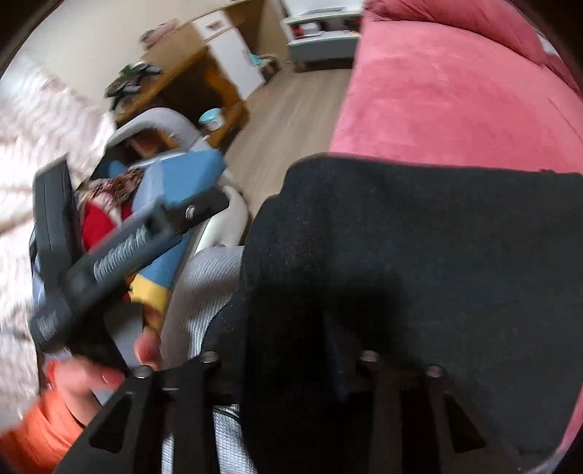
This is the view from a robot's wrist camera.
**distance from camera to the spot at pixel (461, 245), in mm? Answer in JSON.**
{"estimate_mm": 128}

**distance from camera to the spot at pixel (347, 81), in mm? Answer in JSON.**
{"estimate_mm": 1005}

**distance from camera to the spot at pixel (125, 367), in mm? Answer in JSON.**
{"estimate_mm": 124}

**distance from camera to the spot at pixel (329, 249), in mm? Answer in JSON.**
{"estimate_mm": 160}

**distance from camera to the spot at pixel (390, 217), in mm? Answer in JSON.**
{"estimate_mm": 156}

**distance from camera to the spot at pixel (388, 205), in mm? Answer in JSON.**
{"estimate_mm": 159}

